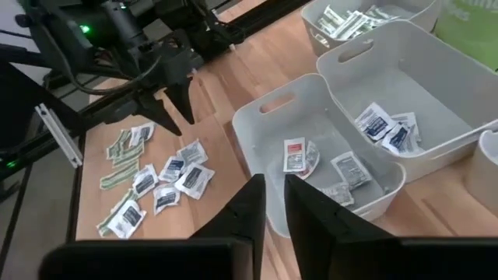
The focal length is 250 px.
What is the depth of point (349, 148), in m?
0.348
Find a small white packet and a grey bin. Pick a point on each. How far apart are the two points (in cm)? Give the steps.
Small white packet: at (191, 183), depth ≈ 40.9 cm
Grey bin: at (394, 68), depth ≈ 39.2 cm
Difference across the image ≈ 37.0 cm
Depth difference = 40.9 - 39.2 = 1.7 cm
Total distance = √(difference across the image² + depth difference²) = √(37.0² + 1.7²) = 37.0 cm
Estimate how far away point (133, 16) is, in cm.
34.3
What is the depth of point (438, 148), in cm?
23.6
